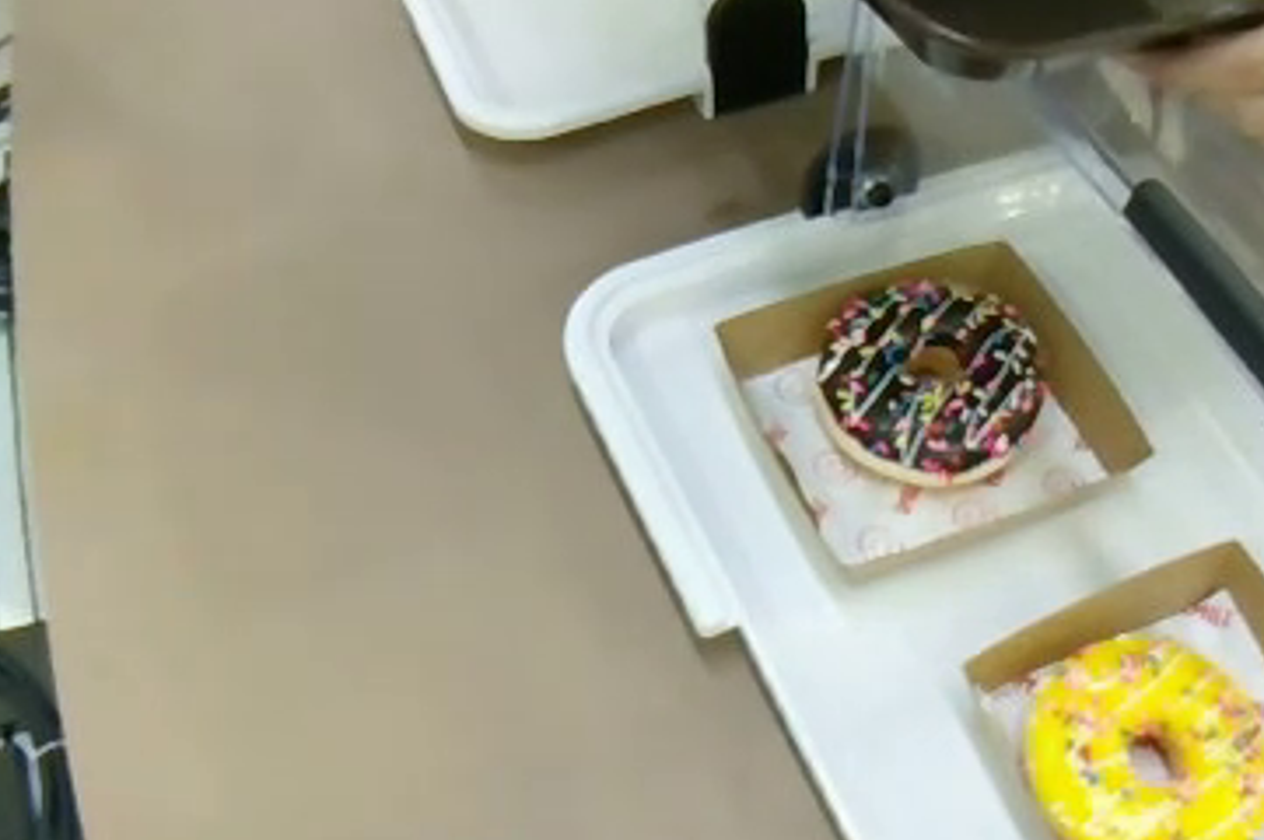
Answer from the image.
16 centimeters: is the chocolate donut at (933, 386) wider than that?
no
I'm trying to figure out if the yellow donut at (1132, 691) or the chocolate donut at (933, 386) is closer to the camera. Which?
The yellow donut, I think.
